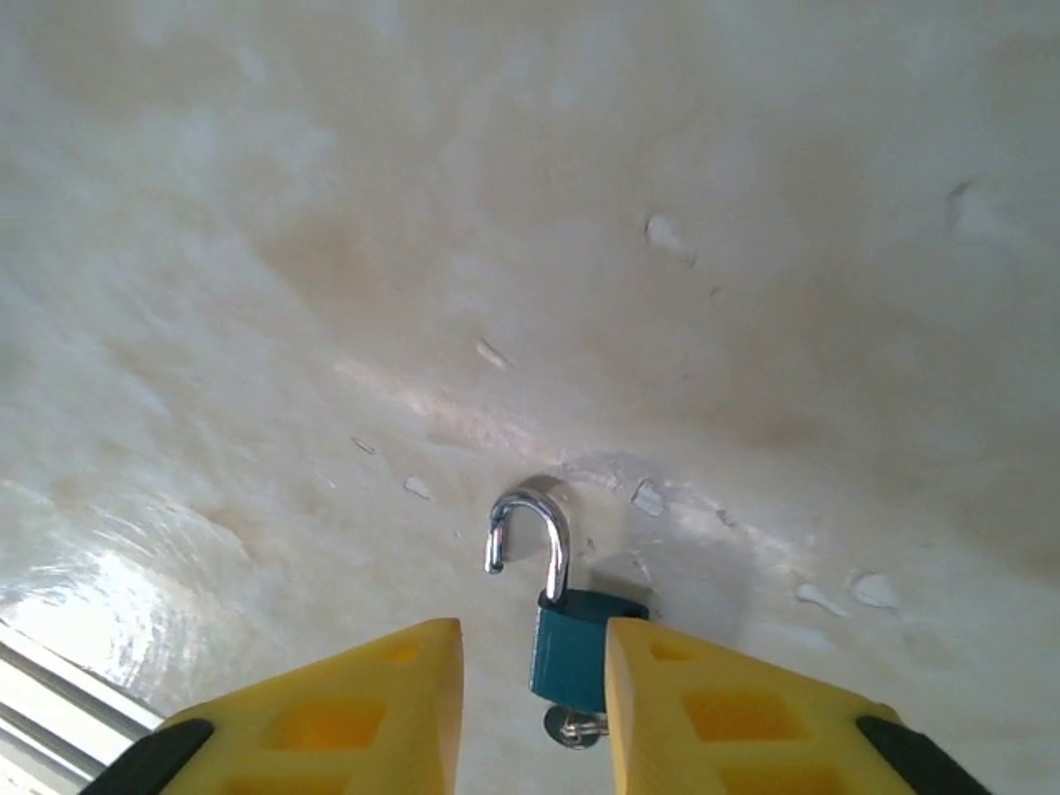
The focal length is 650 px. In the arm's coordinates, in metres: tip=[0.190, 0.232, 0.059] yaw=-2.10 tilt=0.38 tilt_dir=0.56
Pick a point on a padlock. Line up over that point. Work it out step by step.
Padlock: at (572, 616)
Where the gripper would land: (613, 503)
Gap right in the picture ~ -0.006 m
Gap up in the picture ~ -0.023 m
Picture right, in the arm's axes = (cos(yaw), sin(yaw)) = (cos(-2.10), sin(-2.10)) = (-0.505, -0.863)
Picture up, in the arm's axes = (-sin(yaw), cos(yaw)) = (0.863, -0.505)
Move = gap right * picture right + gap up * picture up = -0.006 * (-0.505, -0.863) + (-0.023) * (0.863, -0.505) = (-0.017, 0.017) m
Target = tip + move = (0.190, 0.232) + (-0.017, 0.017) = (0.173, 0.249) m
Distance to move = sqrt((-0.017)**2 + 0.017**2) = 0.024 m
Lined up before moving (within 0.02 m)? 0.024 >= 0.02, so no
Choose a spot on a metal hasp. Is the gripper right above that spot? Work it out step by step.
Metal hasp: at (520, 497)
Where the gripper would land: (613, 503)
Gap right in the picture ~ -0.021 m
Gap up in the picture ~ 0.000 m
Picture right, in the arm's axes = (cos(yaw), sin(yaw)) = (cos(-2.10), sin(-2.10)) = (-0.505, -0.863)
Picture up, in the arm's axes = (-sin(yaw), cos(yaw)) = (0.863, -0.505)
Move = gap right * picture right + gap up * picture up = -0.021 * (-0.505, -0.863) + 0.000 * (0.863, -0.505) = (0.011, 0.018) m
Target = tip + move = (0.190, 0.232) + (0.011, 0.018) = (0.201, 0.250) m
Distance to move = sqrt(0.011**2 + 0.018**2) = 0.021 m
Lined up (within 0.02 m)? 0.021 >= 0.02, so no
